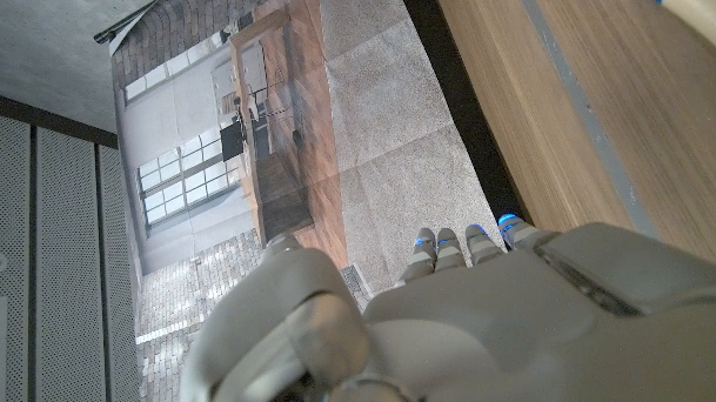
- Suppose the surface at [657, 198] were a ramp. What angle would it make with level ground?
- Around 0 deg
